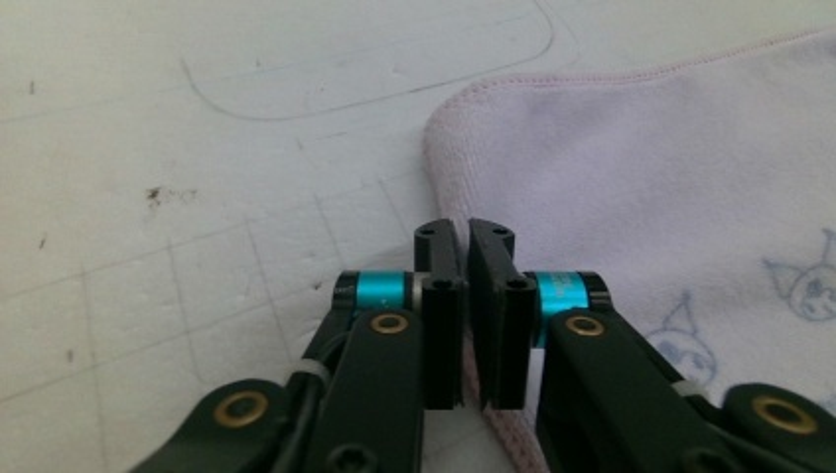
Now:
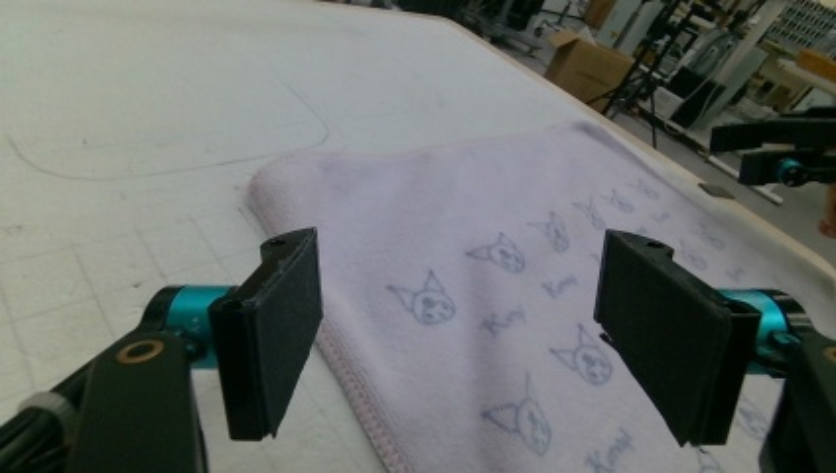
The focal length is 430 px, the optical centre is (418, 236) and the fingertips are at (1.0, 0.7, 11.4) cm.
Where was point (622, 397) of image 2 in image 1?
out of view
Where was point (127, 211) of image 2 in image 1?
[304, 169]
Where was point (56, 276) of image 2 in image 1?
[230, 267]
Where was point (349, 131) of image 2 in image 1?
[584, 29]
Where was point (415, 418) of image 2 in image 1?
out of view
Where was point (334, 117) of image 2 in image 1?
[561, 6]
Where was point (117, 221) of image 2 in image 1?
[294, 184]
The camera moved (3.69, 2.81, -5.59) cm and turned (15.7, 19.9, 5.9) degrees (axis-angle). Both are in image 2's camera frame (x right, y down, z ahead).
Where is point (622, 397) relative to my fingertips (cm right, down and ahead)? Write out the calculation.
In image 1: out of view, so can't triangulate
Depth by eye ~ 18.1 cm
Right of the camera = (x - centre x) * depth / focal length = (622 - 418) * 18.1 / 430 = 8.6 cm
Down from the camera = (y - centre y) * depth / focal length = (397 - 236) * 18.1 / 430 = 6.8 cm
From the fingertips = (right, down, depth) - fingertips = (8.6, 6.8, 18.1) - (1.0, 0.7, 11.4) = (7.6, 6.1, 6.7) cm
Is that point where the fingertips would close? no
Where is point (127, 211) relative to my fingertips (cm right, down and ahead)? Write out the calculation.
In image 1: (304, 169)
Lens distortion: small
Corrected for the turn = (304, 169) rotated by (-15.7, -19.9, -5.9) degrees = (118, 310)
Parallax in y = 310 - 211 = 99 px
Pixels from centre = 310 - 236 = 74 px
Depth = (focal length * move down - pixels from centre * move ahead) / parallax = (430 * 2.81 - 74 * (-5.59)) / 99 = (1208.3 - (-413.66)) / 99 = 1621.96 / 99 = 16.4 cm
Right of the camera = (x - centre x) * depth / focal length = (127 - 418) * 16.4 / 430 = -11.1 cm
Down from the camera = (y - centre y) * depth / focal length = (211 - 236) * 16.4 / 430 = -1.0 cm
From the fingertips = (right, down, depth) - fingertips = (-11.1, -1.0, 16.4) - (1.0, 0.7, 11.4) = (-12.1, -1.7, 5.0) cm
Is that point where the fingertips would close? no
